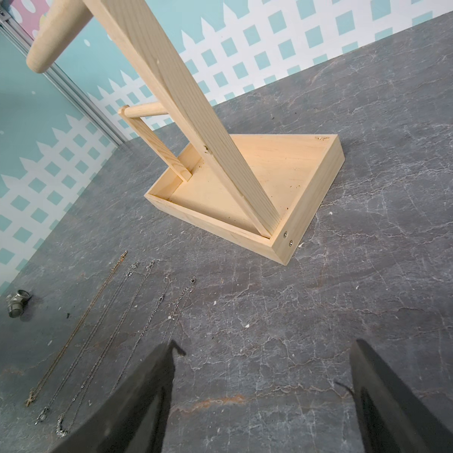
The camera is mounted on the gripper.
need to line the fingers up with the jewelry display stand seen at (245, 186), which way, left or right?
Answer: Left
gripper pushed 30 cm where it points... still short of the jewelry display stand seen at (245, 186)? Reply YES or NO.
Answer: NO
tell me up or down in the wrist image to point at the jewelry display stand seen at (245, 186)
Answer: Up
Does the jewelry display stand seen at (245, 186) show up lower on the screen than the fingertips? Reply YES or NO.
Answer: NO
